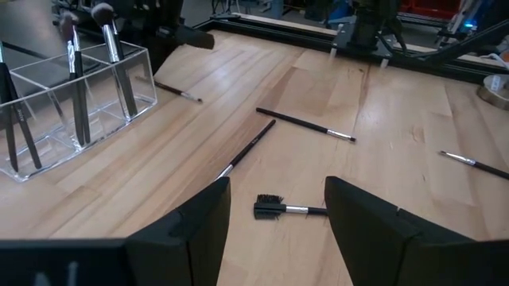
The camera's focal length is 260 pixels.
What side-to-side motion aligns the claw with the short comb-tipped brush @ x=288, y=208? -> 1.9 cm to the right
How far vertically does the short comb-tipped brush @ x=288, y=208 sit from the gripper's forward line, in the gripper's own frame? -> 8.3 cm down
How much farther forward along the tool axis is the short comb-tipped brush @ x=288, y=208 than the fingertips? -> 11.1 cm
